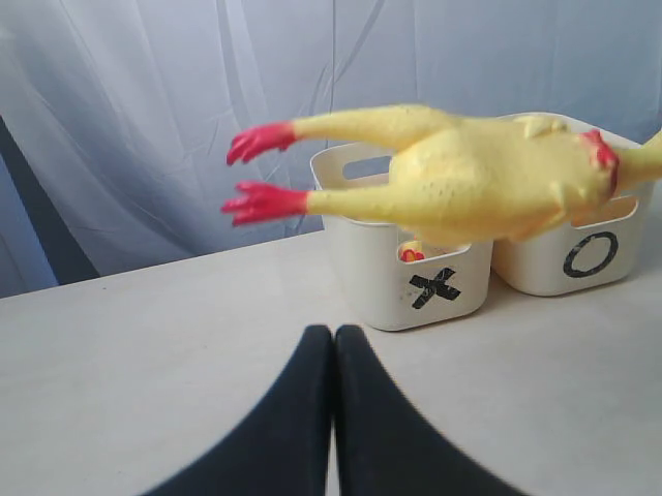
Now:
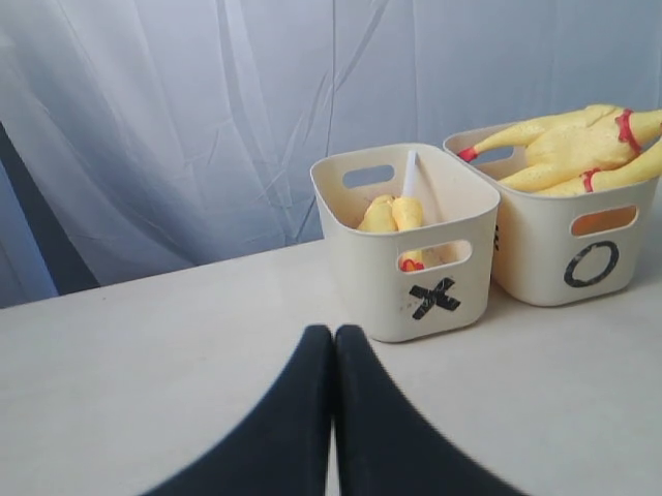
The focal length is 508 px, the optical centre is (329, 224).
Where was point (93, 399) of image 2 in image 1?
[95, 388]
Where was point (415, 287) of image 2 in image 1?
[415, 277]
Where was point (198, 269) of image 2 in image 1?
[198, 260]
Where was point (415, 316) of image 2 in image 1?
[415, 305]
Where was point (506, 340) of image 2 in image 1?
[505, 330]
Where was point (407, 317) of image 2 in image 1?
[406, 306]
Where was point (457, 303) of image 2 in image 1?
[457, 292]
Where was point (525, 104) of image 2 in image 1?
[526, 95]
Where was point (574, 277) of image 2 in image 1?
[573, 267]
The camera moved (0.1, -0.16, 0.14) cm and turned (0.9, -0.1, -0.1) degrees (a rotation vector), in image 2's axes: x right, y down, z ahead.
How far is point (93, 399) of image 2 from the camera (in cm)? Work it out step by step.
Same point in image 1: (95, 388)
Lens distortion: small
Without the rotation = (95, 388) rotated by (-0.9, 0.1, 0.1) degrees = (95, 396)
Shift in y = 396 − 399 = -3 px, too small to triangulate
Depth ≈ 54.2 cm
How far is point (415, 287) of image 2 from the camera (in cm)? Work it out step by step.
Same point in image 1: (415, 277)
Lens distortion: small
Without the rotation = (415, 277) rotated by (-0.9, 0.1, 0.1) degrees = (416, 285)
Shift in y = 285 − 287 = -2 px, too small to triangulate
Depth ≈ 52.3 cm
